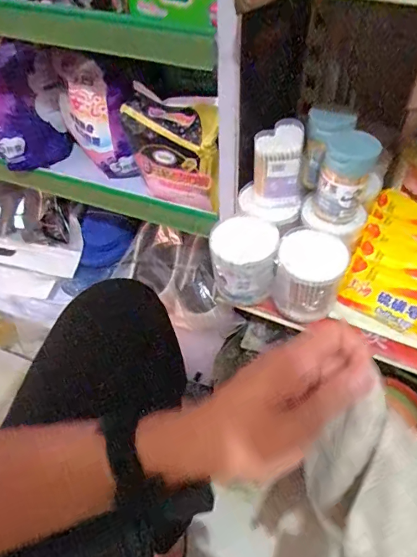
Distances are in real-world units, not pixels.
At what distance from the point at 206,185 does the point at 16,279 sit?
0.519m

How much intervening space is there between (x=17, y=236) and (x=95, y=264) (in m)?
0.162

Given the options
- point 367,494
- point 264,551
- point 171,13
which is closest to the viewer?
point 367,494

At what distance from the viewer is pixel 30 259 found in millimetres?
812

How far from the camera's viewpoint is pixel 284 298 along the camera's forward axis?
17.80 inches

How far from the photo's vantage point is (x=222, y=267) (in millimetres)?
446

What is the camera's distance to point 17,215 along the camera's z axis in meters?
0.818

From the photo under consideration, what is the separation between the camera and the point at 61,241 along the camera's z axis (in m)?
0.807

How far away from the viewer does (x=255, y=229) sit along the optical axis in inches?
17.76

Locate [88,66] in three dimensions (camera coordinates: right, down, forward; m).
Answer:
(-0.155, -0.272, 0.557)

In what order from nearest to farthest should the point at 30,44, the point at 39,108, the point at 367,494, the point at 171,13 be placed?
the point at 367,494 < the point at 171,13 < the point at 30,44 < the point at 39,108

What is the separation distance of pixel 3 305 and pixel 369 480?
0.761 meters

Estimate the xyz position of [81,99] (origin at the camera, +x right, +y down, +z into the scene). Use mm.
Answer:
(-179, -252, 611)

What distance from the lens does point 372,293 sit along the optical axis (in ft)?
1.542

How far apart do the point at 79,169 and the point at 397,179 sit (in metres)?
0.510

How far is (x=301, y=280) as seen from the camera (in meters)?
0.418

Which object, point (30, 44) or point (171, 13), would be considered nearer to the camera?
point (171, 13)

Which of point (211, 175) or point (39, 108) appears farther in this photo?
point (39, 108)

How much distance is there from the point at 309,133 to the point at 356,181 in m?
0.072

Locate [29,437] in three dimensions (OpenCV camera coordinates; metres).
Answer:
(-0.133, 0.117, 0.320)

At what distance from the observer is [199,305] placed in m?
0.740

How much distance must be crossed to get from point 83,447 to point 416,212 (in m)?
0.461
